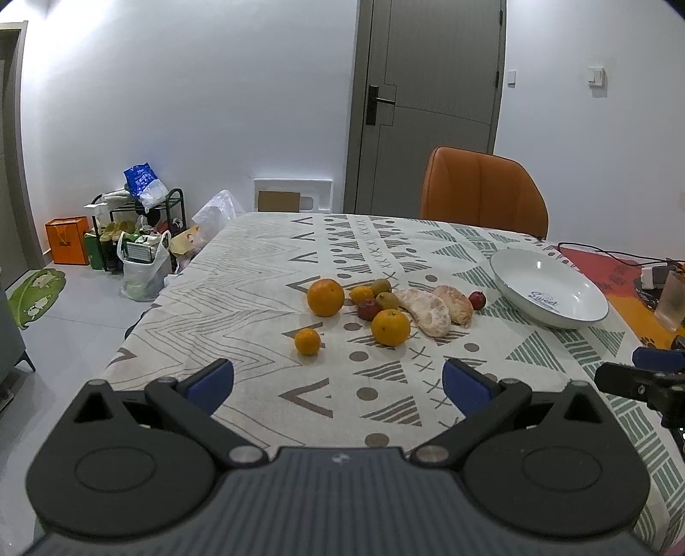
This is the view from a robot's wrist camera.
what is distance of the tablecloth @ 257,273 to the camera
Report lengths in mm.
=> Looks like 418 mm.
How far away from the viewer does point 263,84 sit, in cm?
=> Around 148.0 cm.
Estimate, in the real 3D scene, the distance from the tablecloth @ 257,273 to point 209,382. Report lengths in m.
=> Somewhere around 0.322 m.
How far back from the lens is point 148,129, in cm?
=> 152.8 cm or so.
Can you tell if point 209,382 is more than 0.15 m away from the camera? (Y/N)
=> N
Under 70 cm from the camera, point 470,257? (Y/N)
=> Y
